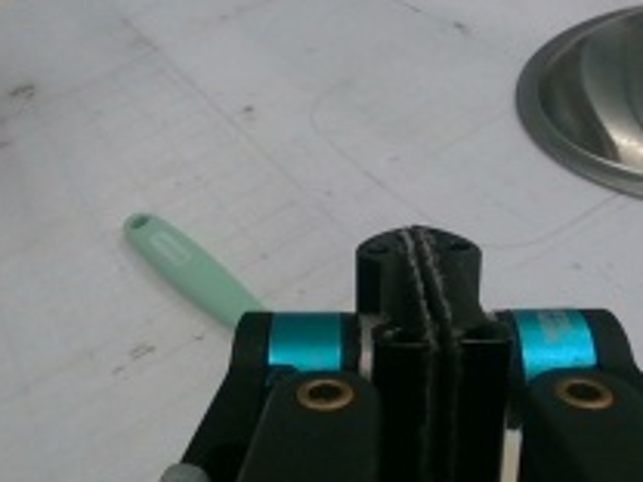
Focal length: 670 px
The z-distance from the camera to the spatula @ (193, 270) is 0.250 metres.
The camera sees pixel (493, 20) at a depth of 0.351 metres.
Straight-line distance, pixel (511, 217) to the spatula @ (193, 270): 0.118 metres.
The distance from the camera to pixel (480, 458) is 0.076 metres.
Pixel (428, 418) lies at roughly 0.076 metres from the camera.
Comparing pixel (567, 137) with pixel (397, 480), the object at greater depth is pixel (567, 137).
